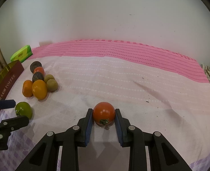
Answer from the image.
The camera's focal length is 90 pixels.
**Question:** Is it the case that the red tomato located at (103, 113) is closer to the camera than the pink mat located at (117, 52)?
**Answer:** yes

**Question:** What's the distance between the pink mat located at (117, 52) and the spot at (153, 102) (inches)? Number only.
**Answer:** 7

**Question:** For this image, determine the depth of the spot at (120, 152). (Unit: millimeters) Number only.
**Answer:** 88

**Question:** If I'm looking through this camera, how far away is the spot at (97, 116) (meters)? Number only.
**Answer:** 0.10

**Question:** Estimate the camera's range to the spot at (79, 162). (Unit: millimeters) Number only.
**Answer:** 78

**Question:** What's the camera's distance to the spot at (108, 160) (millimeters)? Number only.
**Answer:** 81

